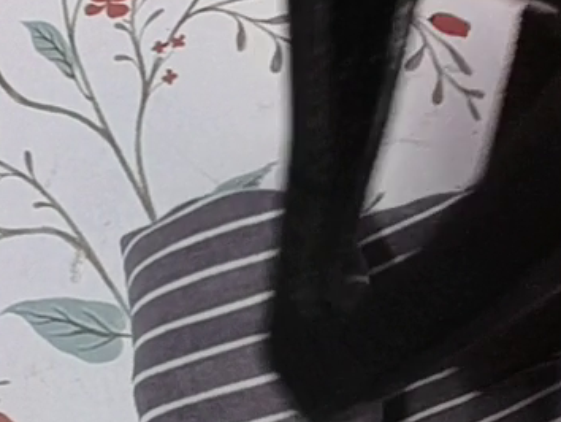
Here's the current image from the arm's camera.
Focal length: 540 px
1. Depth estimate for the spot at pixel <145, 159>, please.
Close to 13.0 cm.
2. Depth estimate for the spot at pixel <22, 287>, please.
Close to 12.3 cm.
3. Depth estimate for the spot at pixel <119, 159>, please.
Close to 13.1 cm.
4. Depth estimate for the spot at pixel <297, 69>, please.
Close to 6.6 cm.
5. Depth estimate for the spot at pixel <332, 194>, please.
Close to 6.8 cm.
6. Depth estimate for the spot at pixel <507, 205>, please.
Close to 4.3 cm.
